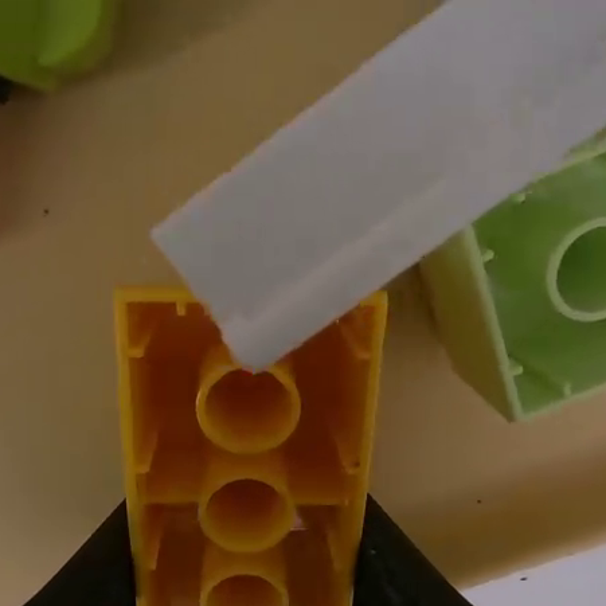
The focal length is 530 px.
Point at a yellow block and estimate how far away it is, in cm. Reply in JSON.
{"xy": [319, 442], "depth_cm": 7.8}
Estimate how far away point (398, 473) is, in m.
0.099
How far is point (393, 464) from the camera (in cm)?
9.8
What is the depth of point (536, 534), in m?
0.096
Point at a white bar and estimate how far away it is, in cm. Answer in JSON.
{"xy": [393, 187], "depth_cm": 4.5}
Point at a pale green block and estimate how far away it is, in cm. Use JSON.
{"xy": [555, 270], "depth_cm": 6.5}
